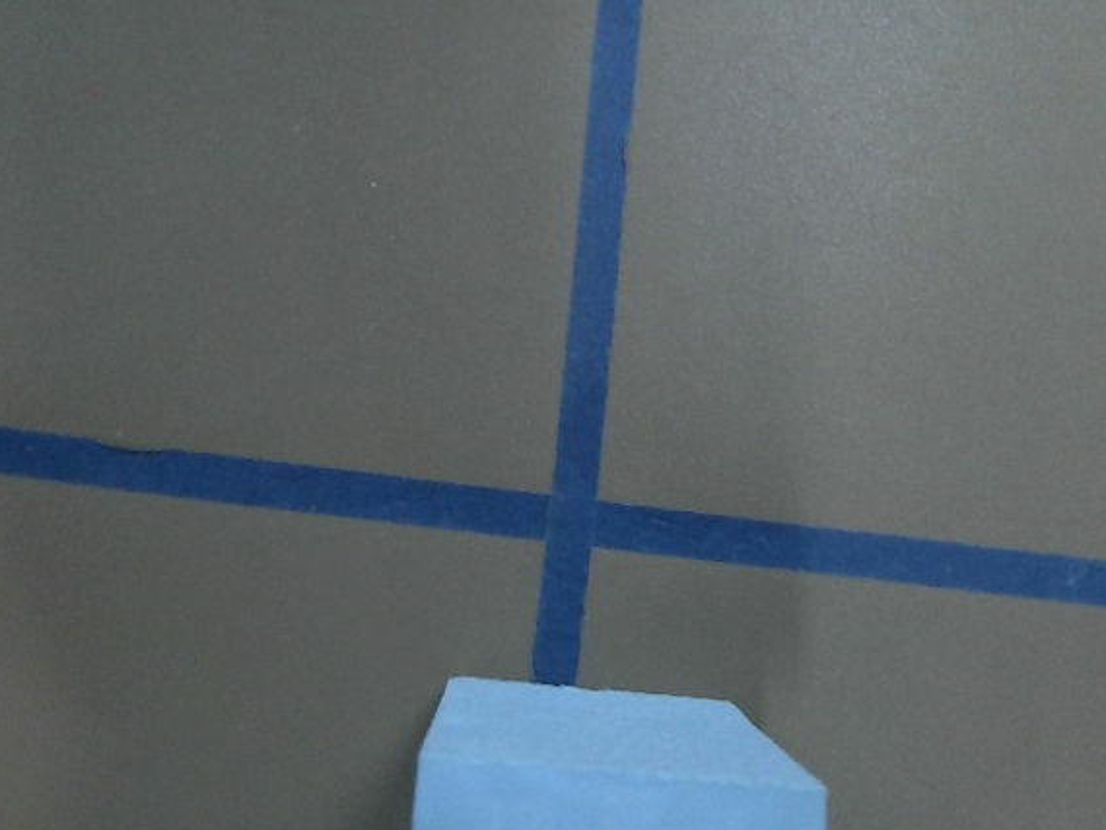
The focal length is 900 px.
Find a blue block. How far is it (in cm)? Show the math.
Position in the image: (549, 784)
Endpoints: (418, 782), (819, 782)
Apparent size = 819 - 418 = 401 px
True size ≈ 5.8 cm
Depth = focal length * true size / apparent size = 900 * 5.8 / 401 = 13.0 cm
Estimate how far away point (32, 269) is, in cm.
19.3
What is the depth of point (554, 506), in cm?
19.1
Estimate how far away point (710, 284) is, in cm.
19.6
